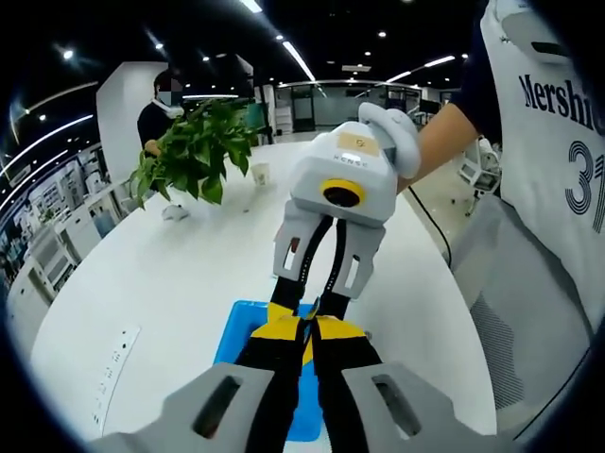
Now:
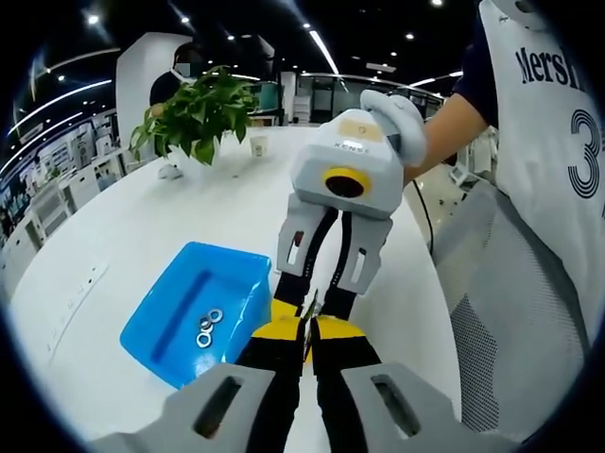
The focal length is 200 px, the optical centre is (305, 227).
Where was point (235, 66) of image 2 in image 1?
[213, 86]
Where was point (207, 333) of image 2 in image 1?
hidden
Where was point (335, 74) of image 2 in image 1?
[311, 81]
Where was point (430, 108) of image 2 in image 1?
[409, 100]
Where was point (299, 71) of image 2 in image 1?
[276, 83]
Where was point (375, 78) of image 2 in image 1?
[352, 79]
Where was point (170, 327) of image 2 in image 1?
hidden
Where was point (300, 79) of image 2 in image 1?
[277, 91]
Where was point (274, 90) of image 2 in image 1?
[259, 108]
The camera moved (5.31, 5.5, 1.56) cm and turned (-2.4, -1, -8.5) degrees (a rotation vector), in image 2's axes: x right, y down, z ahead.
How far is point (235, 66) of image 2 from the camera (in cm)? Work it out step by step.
In image 1: (213, 86)
Lens distortion: too large to triangulate
Estimated depth: about 367.9 cm
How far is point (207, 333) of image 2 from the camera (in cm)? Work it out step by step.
In image 1: hidden, so can't triangulate
Estimated depth: about 18.1 cm
